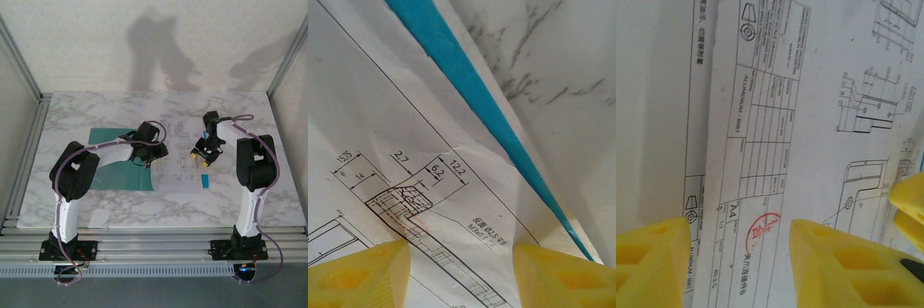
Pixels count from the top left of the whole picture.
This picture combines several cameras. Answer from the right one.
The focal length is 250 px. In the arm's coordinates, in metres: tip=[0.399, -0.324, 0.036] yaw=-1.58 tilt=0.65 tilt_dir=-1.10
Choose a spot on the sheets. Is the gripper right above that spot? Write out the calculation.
Sheets: at (758, 128)
Going straight down, the gripper lands at: (719, 214)
Gap right in the picture: about 0.019 m
Gap up in the picture: about 0.035 m
Picture right, in the arm's axes = (cos(yaw), sin(yaw)) = (cos(-1.58), sin(-1.58)) = (-0.009, -1.000)
Picture up, in the arm's axes = (-sin(yaw), cos(yaw)) = (1.000, -0.009)
Move = gap right * picture right + gap up * picture up = 0.019 * (-0.009, -1.000) + 0.035 * (1.000, -0.009) = (0.035, -0.019) m
New position = tip + move = (0.399, -0.324) + (0.035, -0.019) = (0.434, -0.343) m
Length of the move = sqrt(0.035^2 + (-0.019)^2) = 0.040 m
Lined up (within 0.02 m)? 0.040 >= 0.02, so no
